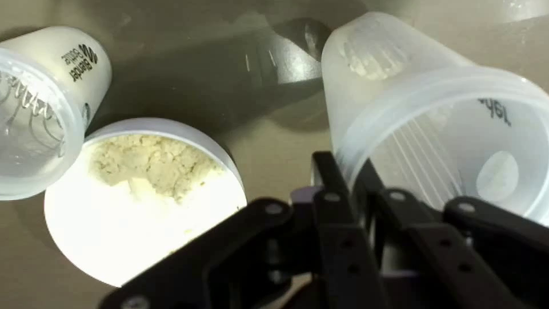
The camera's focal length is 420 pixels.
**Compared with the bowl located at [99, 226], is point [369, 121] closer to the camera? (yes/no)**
yes

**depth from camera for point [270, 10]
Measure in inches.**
13.6 in

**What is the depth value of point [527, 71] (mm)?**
394 mm

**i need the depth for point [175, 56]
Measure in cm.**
35.6 cm

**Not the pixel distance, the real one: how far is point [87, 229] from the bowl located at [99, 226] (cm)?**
1.0 cm

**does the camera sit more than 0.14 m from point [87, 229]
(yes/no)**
yes

